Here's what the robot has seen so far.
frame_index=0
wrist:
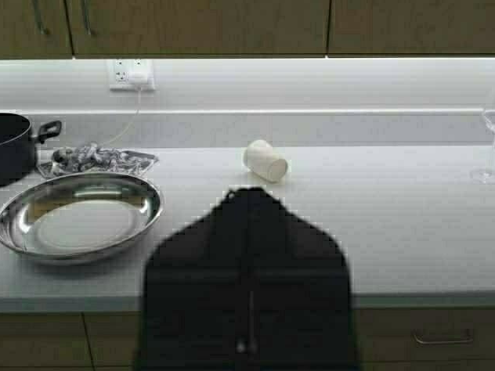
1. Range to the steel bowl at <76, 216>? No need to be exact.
Close to 955mm.
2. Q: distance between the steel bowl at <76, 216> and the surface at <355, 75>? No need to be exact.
About 662mm, straight-line.
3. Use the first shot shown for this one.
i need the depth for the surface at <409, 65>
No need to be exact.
Looks like 1111mm.
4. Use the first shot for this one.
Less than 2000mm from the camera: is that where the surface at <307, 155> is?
Yep.
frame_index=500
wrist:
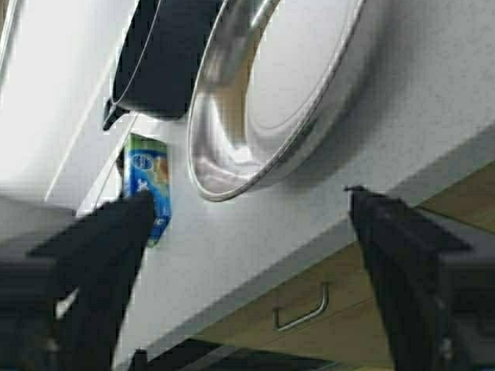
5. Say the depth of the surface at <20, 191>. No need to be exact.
Somewhere near 1445mm.
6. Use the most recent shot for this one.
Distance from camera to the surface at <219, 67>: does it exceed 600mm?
Nope.
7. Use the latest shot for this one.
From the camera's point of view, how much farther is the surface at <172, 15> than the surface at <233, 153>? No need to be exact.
Close to 164mm.
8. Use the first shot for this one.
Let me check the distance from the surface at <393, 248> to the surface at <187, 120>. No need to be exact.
Somewhere around 560mm.
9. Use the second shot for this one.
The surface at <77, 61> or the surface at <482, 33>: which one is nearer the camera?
The surface at <482, 33> is closer.
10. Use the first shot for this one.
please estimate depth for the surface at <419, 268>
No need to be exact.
817mm or so.
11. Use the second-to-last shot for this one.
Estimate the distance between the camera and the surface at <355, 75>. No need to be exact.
1123mm, roughly.
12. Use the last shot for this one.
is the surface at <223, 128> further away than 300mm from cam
Yep.
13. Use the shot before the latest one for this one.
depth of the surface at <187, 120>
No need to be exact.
The surface at <187, 120> sits about 1170mm away.
